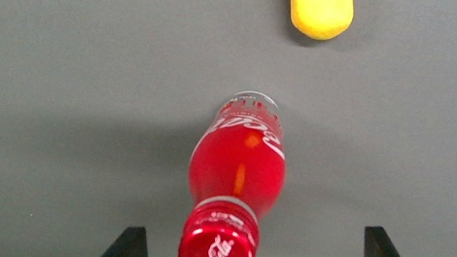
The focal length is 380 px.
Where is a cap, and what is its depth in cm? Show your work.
Pixel: (219, 241)
Endpoints: (183, 234), (254, 252)
Apparent size = √((254 − 183)² + (252 − 234)²) = 73 px
Real size ≈ 2.5 cm
Distance = focal length × real size / apparent size = 380 × 2.5 / 73 = 13.0 cm
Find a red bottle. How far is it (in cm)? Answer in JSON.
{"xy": [236, 173], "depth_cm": 16.3}
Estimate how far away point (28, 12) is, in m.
0.284
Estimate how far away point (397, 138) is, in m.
0.313
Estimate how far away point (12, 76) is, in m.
0.294
